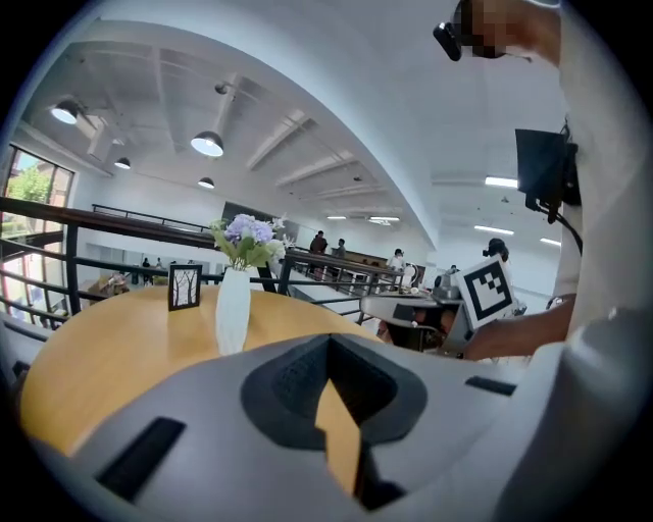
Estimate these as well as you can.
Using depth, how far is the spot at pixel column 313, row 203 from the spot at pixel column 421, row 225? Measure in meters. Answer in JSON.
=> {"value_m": 4.629}
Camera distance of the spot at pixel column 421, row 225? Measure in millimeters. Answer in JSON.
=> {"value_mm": 2654}
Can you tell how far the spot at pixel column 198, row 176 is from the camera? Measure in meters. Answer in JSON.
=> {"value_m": 3.633}
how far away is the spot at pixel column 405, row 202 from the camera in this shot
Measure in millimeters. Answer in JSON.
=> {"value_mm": 1959}
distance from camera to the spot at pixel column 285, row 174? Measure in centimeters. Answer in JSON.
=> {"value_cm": 472.5}
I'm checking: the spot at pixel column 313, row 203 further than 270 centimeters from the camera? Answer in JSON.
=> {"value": true}
